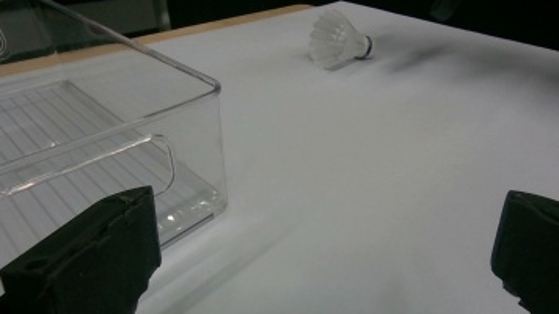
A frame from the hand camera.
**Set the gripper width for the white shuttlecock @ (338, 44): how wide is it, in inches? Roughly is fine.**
2in.

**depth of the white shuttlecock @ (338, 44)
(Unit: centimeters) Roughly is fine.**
39cm.

